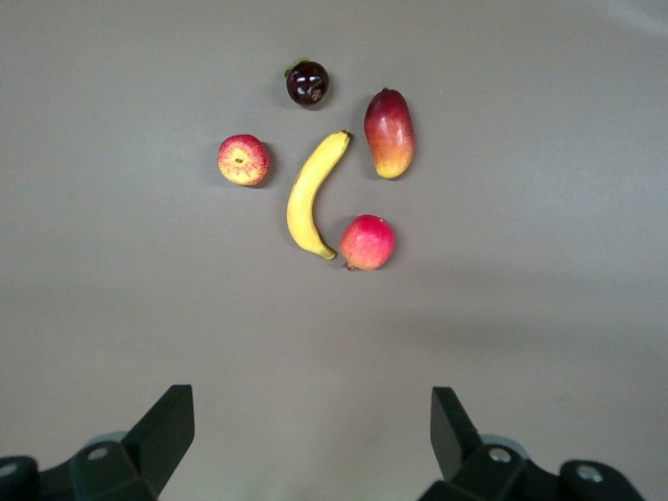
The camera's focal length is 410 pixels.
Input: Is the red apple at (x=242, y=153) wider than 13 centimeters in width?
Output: No
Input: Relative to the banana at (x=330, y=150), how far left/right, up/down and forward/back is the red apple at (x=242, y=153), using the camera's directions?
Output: Left by 12.1 centimeters, down by 1.0 centimeters and back by 2.1 centimeters
